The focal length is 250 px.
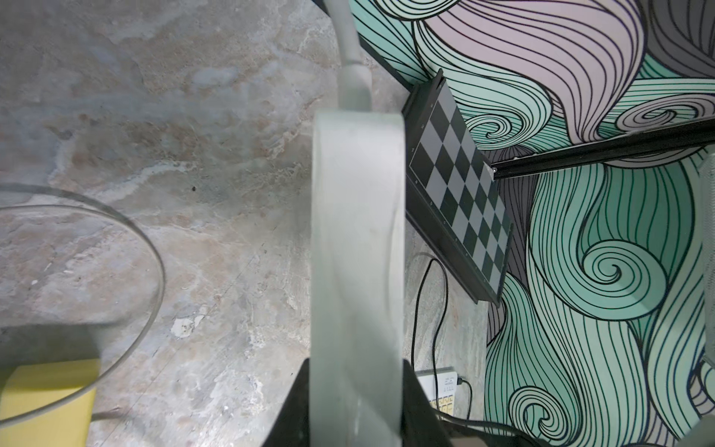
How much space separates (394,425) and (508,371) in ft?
2.111

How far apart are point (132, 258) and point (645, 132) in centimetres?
74.7

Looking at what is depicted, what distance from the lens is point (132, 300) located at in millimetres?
164

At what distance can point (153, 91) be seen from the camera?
17.5 cm

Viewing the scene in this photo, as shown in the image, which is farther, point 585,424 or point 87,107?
point 585,424

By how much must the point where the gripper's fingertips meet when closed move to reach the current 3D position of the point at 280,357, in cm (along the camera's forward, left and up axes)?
(13.4, 6.6, -6.0)

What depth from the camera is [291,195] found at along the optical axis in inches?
9.51

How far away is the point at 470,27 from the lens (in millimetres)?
316

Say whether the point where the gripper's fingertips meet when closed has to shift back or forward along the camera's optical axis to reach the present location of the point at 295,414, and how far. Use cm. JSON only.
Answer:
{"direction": "back", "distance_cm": 2.8}

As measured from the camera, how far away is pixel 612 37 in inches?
11.94

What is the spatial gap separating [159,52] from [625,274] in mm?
715

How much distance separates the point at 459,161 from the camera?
38.4 centimetres

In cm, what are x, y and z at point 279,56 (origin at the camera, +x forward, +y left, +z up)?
(23.8, 7.0, 15.2)

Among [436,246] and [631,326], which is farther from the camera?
[631,326]

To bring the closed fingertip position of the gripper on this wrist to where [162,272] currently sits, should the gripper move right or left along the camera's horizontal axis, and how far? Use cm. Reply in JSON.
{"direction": "left", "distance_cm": 13.3}

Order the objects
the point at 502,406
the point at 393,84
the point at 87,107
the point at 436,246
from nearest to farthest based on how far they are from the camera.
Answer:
the point at 87,107 < the point at 393,84 < the point at 436,246 < the point at 502,406

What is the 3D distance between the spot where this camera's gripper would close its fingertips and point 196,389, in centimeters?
15.9

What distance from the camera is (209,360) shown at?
0.629 ft

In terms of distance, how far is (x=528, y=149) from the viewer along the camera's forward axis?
551 mm

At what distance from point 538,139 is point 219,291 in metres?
0.624

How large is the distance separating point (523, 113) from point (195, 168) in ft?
1.714

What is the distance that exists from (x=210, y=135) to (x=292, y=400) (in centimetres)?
19.5

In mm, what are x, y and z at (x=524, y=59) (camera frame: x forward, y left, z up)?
(349, -239, 220)

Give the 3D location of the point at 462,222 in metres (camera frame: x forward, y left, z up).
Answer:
(0.385, -0.169, 0.007)

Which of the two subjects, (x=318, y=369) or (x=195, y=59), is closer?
(x=318, y=369)

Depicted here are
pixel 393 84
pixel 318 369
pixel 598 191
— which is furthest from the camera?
pixel 598 191

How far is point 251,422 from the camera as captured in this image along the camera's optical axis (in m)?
0.211
